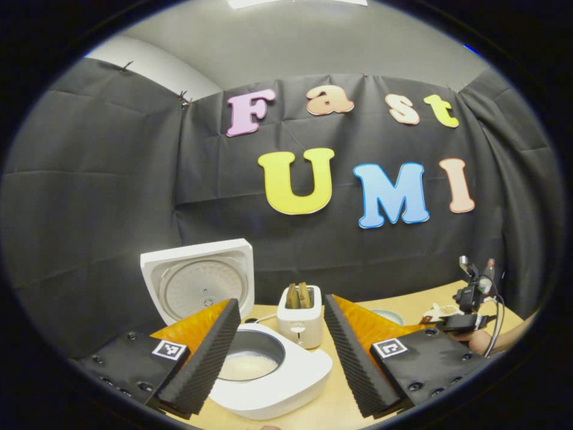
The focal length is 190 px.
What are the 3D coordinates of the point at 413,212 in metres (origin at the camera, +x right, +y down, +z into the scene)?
(0.586, -0.013, 0.739)

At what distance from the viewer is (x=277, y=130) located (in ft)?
2.946

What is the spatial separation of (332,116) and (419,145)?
485mm

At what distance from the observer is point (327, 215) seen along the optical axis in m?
0.831

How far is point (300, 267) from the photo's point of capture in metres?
0.859

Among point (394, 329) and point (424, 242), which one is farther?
point (424, 242)

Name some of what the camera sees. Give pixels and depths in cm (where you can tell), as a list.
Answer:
- white toaster (301, 322): 48.3 cm
- white rice cooker (269, 376)
- wooden table (338, 400)

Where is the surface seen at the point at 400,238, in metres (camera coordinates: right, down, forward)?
(0.522, 0.120, 0.756)

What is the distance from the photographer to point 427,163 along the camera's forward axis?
2.357ft

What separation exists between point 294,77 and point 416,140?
82.5 cm

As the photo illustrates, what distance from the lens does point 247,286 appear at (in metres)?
0.464

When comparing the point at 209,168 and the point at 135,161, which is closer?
the point at 135,161

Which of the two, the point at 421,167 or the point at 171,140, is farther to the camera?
the point at 171,140

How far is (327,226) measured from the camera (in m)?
0.831

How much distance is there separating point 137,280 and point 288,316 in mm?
704

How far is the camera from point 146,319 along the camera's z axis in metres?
0.594

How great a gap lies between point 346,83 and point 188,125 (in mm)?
1011

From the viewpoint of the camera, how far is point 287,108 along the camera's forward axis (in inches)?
35.12
